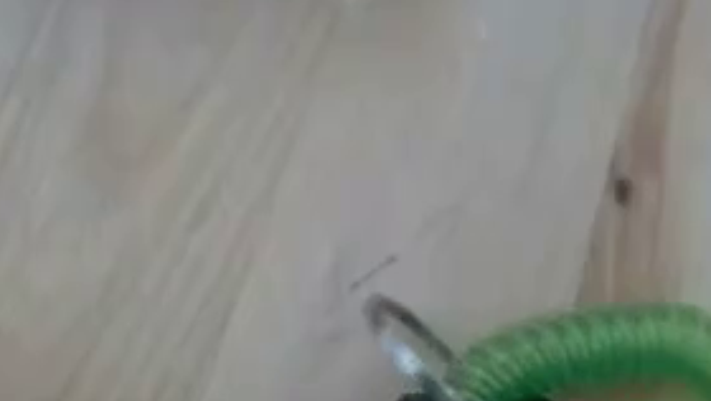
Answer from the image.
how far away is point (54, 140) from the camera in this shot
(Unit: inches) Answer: 5.1 inches.
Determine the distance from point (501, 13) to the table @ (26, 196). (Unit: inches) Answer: 3.0 inches.
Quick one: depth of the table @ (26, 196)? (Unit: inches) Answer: 5.0 inches.
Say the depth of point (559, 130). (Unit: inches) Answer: 4.8 inches.
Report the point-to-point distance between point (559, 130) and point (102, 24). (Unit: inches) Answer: 2.9 inches.
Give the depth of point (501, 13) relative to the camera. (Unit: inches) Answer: 5.1 inches.
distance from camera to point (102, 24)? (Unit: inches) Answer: 5.2 inches.
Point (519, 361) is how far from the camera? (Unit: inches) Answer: 4.0 inches.
